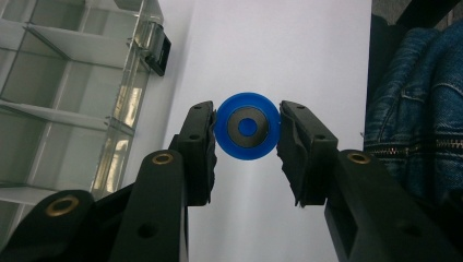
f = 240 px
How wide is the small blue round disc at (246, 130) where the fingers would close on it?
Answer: 2.5 cm
